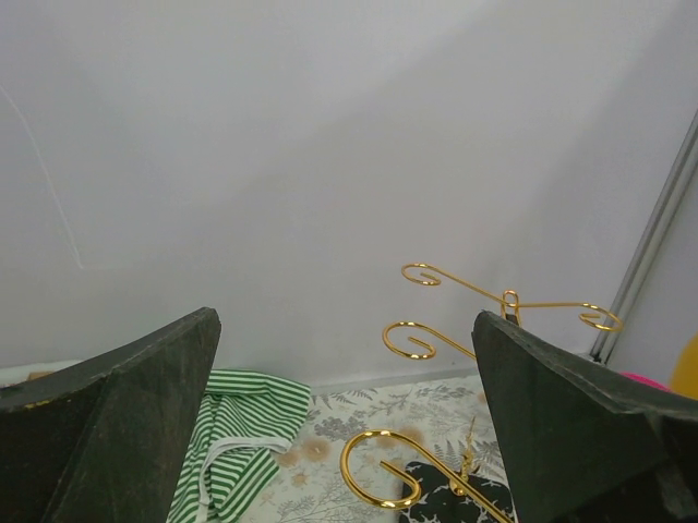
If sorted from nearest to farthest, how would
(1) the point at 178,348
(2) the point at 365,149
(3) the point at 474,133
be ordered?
1. (1) the point at 178,348
2. (2) the point at 365,149
3. (3) the point at 474,133

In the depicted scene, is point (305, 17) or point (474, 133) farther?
point (474, 133)

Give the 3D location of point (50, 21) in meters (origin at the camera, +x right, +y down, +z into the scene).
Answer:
(-0.297, -0.244, 0.415)

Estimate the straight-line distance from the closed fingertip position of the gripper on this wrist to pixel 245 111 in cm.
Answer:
42.8

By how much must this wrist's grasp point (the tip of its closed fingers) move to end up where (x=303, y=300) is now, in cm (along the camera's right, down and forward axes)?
(-7.0, 3.1, 50.1)

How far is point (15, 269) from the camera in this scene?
50.7cm

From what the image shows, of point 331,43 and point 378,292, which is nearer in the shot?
point 331,43

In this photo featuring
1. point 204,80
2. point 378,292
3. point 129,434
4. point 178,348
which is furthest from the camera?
point 378,292

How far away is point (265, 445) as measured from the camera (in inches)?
22.87

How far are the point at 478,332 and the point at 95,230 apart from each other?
51.7 cm

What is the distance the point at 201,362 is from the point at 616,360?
0.994 metres

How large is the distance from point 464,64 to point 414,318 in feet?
1.314

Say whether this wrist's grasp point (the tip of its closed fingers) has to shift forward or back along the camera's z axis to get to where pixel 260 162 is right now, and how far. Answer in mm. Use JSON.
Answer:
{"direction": "forward", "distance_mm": 387}

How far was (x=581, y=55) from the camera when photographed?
23.77 inches

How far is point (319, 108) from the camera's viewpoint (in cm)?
52.8

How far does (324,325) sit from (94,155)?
1.285 ft

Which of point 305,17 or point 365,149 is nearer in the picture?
point 305,17

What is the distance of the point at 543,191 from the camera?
69.2cm

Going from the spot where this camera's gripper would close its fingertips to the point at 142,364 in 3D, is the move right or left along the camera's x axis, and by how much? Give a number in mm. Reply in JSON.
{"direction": "left", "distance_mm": 44}

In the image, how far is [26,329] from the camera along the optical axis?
0.544m

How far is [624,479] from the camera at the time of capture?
6.8 centimetres

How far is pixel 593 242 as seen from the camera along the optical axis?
0.782 meters

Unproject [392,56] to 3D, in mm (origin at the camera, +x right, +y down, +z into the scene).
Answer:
(50, -264, 526)

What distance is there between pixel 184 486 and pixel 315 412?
0.724 feet

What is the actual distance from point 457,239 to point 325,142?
0.271 meters

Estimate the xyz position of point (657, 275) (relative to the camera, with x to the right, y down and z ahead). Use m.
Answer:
(0.589, 0.014, 0.807)

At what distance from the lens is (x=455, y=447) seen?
24.91 inches
